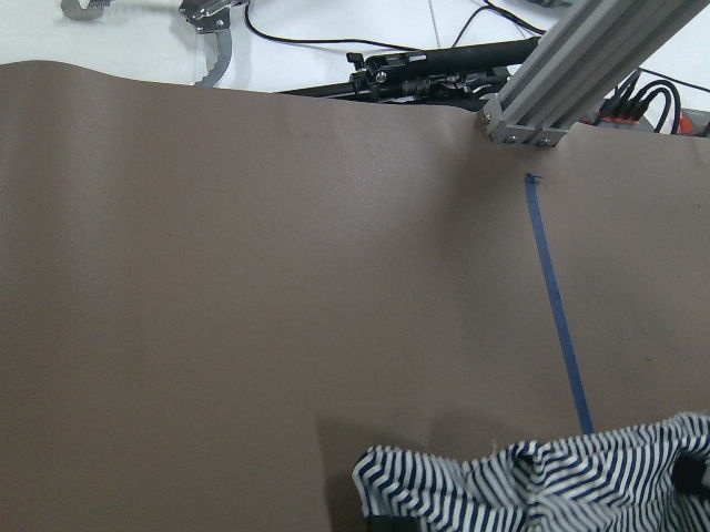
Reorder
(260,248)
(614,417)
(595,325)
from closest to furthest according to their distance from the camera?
(260,248) < (614,417) < (595,325)

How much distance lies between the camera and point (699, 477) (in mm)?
274

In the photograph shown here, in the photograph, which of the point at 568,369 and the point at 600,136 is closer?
the point at 568,369

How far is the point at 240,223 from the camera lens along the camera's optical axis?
342 millimetres

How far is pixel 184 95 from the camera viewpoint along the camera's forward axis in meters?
0.362

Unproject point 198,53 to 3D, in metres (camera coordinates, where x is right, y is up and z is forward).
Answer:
(-0.151, 0.207, 0.495)

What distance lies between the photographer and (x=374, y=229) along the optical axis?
0.370 m

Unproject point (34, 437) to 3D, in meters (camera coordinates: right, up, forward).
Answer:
(-0.168, -0.088, 0.269)

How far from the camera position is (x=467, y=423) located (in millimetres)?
339

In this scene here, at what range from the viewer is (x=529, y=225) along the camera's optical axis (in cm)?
41.3

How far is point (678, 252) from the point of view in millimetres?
452

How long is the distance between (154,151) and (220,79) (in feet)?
0.569

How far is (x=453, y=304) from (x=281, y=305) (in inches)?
4.85

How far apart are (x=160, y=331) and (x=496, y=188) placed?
0.273 meters

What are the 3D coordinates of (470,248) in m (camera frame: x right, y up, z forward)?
(0.087, 0.015, 0.389)

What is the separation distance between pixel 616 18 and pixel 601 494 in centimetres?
27.8

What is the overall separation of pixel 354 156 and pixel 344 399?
17.8cm

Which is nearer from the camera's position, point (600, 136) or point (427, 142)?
point (427, 142)

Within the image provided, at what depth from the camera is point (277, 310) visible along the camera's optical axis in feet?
1.083

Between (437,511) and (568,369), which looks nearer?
(437,511)

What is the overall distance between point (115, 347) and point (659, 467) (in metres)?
0.308

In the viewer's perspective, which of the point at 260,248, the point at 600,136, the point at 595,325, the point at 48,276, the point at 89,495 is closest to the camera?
the point at 89,495

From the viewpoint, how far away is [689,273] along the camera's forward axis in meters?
0.448
